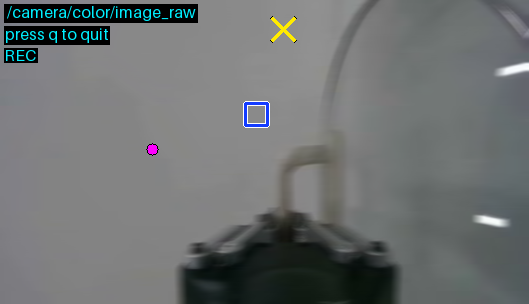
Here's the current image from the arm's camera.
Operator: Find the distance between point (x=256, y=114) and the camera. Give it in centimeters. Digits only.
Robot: 53.1
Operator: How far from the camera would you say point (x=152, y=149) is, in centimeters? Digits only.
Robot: 51.0
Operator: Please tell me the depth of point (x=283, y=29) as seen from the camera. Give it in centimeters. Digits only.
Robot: 52.9
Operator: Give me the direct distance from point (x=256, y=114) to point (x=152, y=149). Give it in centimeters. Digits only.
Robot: 20.8
